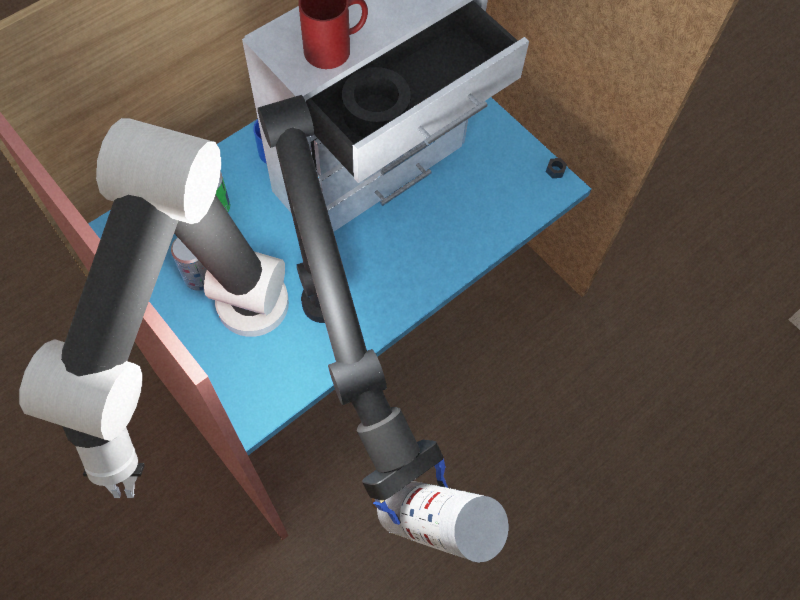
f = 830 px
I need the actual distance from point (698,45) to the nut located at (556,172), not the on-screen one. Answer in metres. ~0.4 m
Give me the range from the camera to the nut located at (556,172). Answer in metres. ~1.8 m
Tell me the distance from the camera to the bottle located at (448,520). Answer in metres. ~1.1 m
